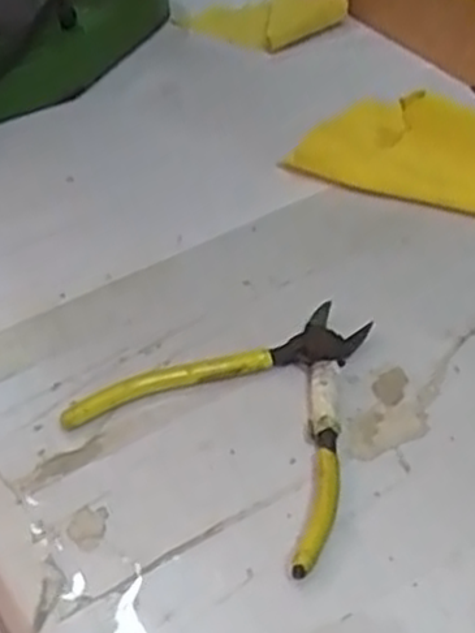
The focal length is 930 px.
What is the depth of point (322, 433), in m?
0.425
